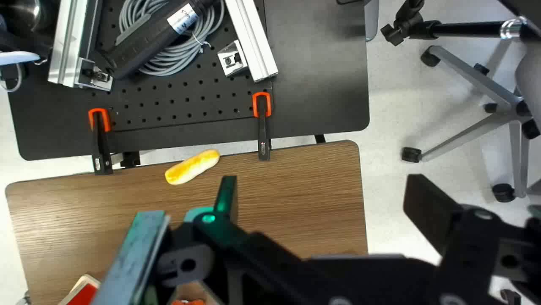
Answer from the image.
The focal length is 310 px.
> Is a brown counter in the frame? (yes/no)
Yes.
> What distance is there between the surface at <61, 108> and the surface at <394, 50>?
42.9 in.
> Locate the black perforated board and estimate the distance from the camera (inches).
<179, 108>, 20.1 in
